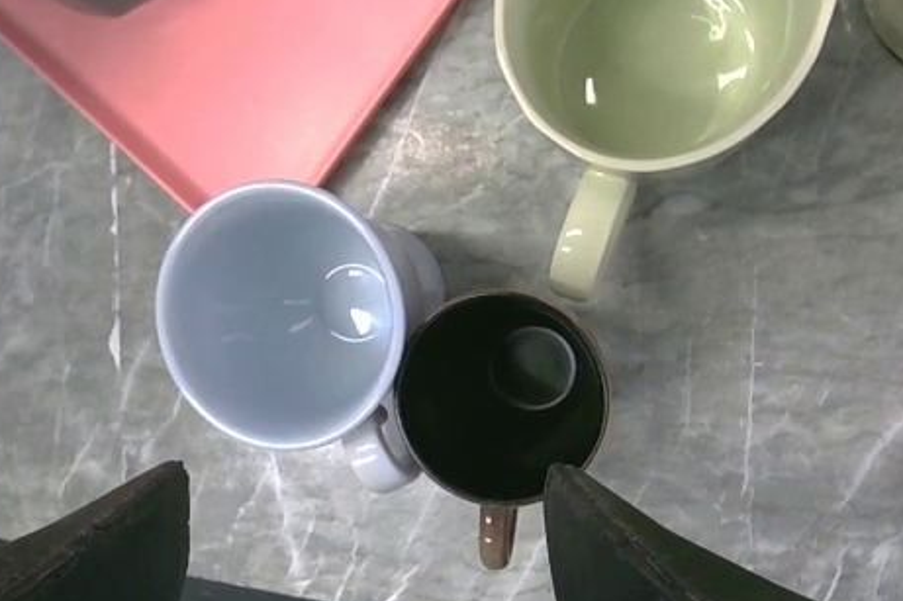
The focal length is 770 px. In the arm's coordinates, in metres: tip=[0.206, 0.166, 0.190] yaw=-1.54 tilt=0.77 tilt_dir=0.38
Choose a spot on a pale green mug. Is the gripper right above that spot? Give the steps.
Pale green mug: pixel (663, 30)
Where the gripper would land: (523, 368)
Gap right in the image ≈ 0.048 m
Gap up in the image ≈ 0.126 m
Image right, in the arm's axes = (cos(yaw), sin(yaw)) = (cos(-1.54), sin(-1.54)) = (0.031, -1.000)
Image up, in the arm's axes = (-sin(yaw), cos(yaw)) = (1.000, 0.031)
Move = gap right × image right + gap up × image up = 0.048 × (0.031, -1.000) + 0.126 × (1.000, 0.031) = (0.127, -0.044) m
Target = tip + move = (0.206, 0.166) + (0.127, -0.044) = (0.333, 0.122) m
Distance to move = √(0.127² + (-0.044)²) = 0.134 m
Lined up (within 0.02 m)? 0.134 ≥ 0.02, so no
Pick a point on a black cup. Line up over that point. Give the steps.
Black cup: pixel (500, 398)
Where the gripper would land: (523, 368)
Gap right in the image ≈ -0.008 m
Gap up in the image ≈ -0.013 m
Image right, in the arm's axes = (cos(yaw), sin(yaw)) = (cos(-1.54), sin(-1.54)) = (0.031, -1.000)
Image up, in the arm's axes = (-sin(yaw), cos(yaw)) = (1.000, 0.031)
Move = gap right × image right + gap up × image up = -0.008 × (0.031, -1.000) + (-0.013) × (1.000, 0.031) = (-0.013, 0.008) m
Target = tip + move = (0.206, 0.166) + (-0.013, 0.008) = (0.193, 0.174) m
Distance to move = √((-0.013)² + 0.008²) = 0.015 m
Lined up to begin with (within 0.02 m)? 0.015 < 0.02, so yes
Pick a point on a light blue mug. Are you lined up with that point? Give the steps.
Light blue mug: pixel (283, 314)
Where the gripper would land: (523, 368)
Gap right in the image ≈ -0.085 m
Gap up in the image ≈ 0.023 m
Image right, in the arm's axes = (cos(yaw), sin(yaw)) = (cos(-1.54), sin(-1.54)) = (0.031, -1.000)
Image up, in the arm's axes = (-sin(yaw), cos(yaw)) = (1.000, 0.031)
Move = gap right × image right + gap up × image up = -0.085 × (0.031, -1.000) + 0.023 × (1.000, 0.031) = (0.020, 0.086) m
Target = tip + move = (0.206, 0.166) + (0.020, 0.086) = (0.226, 0.252) m
Distance to move = √(0.020² + 0.086²) = 0.088 m
Lined up (within 0.02 m)? 0.088 ≥ 0.02, so no
